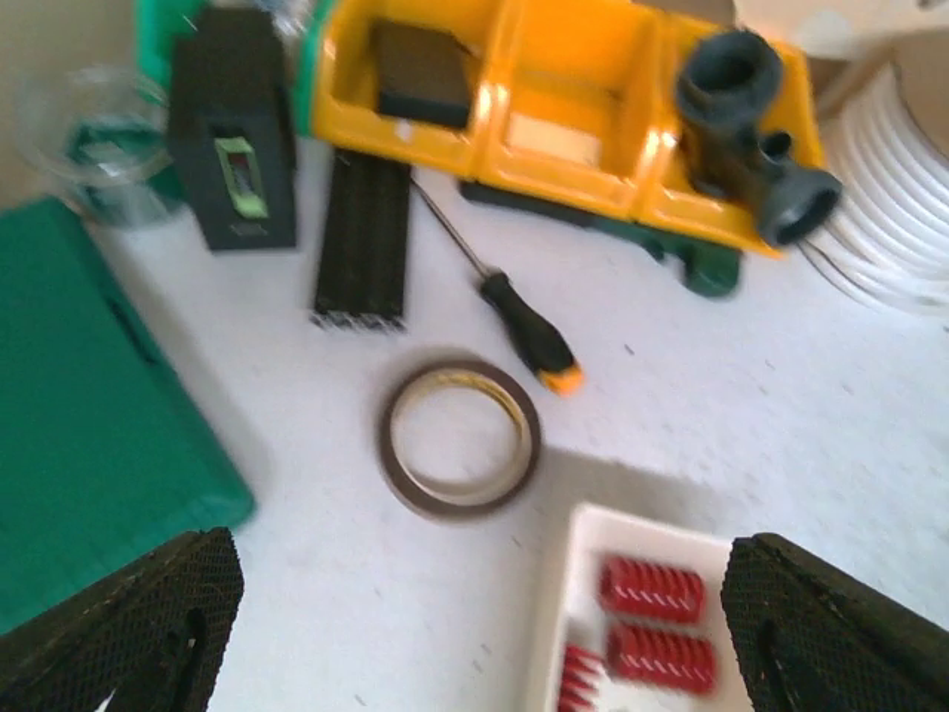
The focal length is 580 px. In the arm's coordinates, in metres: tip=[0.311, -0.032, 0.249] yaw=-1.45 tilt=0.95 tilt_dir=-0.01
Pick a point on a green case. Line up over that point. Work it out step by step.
Green case: at (113, 466)
Spot straight below the gripper: (410, 637)
Offset right in the picture ≈ -0.150 m
Offset up in the picture ≈ 0.070 m
Picture right, in the arm's axes = (cos(yaw), sin(yaw)) = (cos(-1.45), sin(-1.45)) = (0.121, -0.993)
Picture up, in the arm's axes = (-sin(yaw), cos(yaw)) = (0.993, 0.121)
Move = offset right × picture right + offset up × picture up = -0.150 × (0.121, -0.993) + 0.070 × (0.993, 0.121) = (0.051, 0.157) m
Target = tip + move = (0.311, -0.032) + (0.051, 0.157) = (0.362, 0.125) m
Length of the move = √(0.051² + 0.157²) = 0.165 m
Already lined up (within 0.02 m)? 0.165 ≥ 0.02, so no
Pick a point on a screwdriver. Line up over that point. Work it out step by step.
Screwdriver: at (539, 341)
Spot straight below the gripper: (410, 637)
Offset right in the picture ≈ 0.070 m
Offset up in the picture ≈ 0.172 m
Picture right, in the arm's axes = (cos(yaw), sin(yaw)) = (cos(-1.45), sin(-1.45)) = (0.121, -0.993)
Picture up, in the arm's axes = (-sin(yaw), cos(yaw)) = (0.993, 0.121)
Move = offset right × picture right + offset up × picture up = 0.070 × (0.121, -0.993) + 0.172 × (0.993, 0.121) = (0.179, -0.049) m
Target = tip + move = (0.311, -0.032) + (0.179, -0.049) = (0.490, -0.081) m
Length of the move = √(0.179² + (-0.049)²) = 0.186 m
Already lined up (within 0.02 m)? 0.186 ≥ 0.02, so no
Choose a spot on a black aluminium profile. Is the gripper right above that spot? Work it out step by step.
Black aluminium profile: at (361, 278)
Spot straight below the gripper: (410, 637)
Offset right in the picture ≈ -0.046 m
Offset up in the picture ≈ 0.211 m
Picture right, in the arm's axes = (cos(yaw), sin(yaw)) = (cos(-1.45), sin(-1.45)) = (0.121, -0.993)
Picture up, in the arm's axes = (-sin(yaw), cos(yaw)) = (0.993, 0.121)
Move = offset right × picture right + offset up × picture up = -0.046 × (0.121, -0.993) + 0.211 × (0.993, 0.121) = (0.204, 0.071) m
Target = tip + move = (0.311, -0.032) + (0.204, 0.071) = (0.515, 0.039) m
Length of the move = √(0.204² + 0.071²) = 0.216 m
Lined up (within 0.02 m)? 0.216 ≥ 0.02, so no
